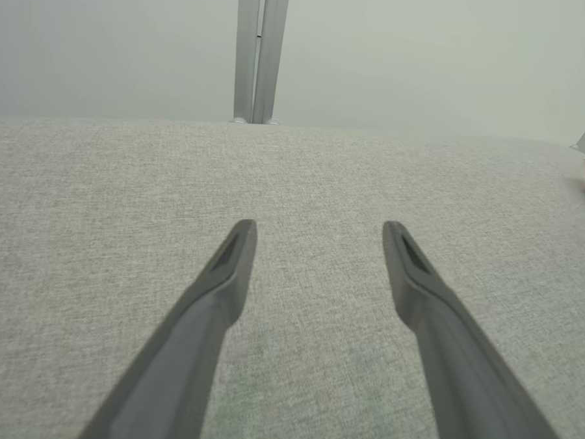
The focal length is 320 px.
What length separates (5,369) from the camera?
0.117 m

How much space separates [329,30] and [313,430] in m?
0.599

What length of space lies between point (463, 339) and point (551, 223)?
27.2 centimetres

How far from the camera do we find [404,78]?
640 mm

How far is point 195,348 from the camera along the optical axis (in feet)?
0.219

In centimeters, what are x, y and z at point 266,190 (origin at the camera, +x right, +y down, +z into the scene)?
(-1.8, -2.1, 22.3)

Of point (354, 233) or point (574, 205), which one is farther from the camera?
point (574, 205)

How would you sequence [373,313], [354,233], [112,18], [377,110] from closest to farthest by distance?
[373,313], [354,233], [112,18], [377,110]

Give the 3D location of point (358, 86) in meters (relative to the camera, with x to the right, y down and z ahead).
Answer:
(0.135, -0.271, 0.628)

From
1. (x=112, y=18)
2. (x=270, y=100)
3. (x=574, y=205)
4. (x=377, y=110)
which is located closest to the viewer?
(x=574, y=205)

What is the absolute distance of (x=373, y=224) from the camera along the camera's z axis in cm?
21.1

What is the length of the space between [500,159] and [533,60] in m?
0.535

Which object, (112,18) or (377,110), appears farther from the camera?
(377,110)

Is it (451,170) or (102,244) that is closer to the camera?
(102,244)

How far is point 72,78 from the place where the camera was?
0.505 meters

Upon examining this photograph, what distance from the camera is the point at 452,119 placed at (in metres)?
0.739

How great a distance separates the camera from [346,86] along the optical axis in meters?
0.623

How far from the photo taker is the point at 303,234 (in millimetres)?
193

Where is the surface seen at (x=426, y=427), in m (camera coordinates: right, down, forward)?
(0.054, 0.083, 0.123)

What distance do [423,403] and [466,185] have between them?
213 millimetres

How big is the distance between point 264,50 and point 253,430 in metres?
0.570

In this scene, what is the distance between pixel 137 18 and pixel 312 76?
0.979ft

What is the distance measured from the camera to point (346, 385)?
130 millimetres
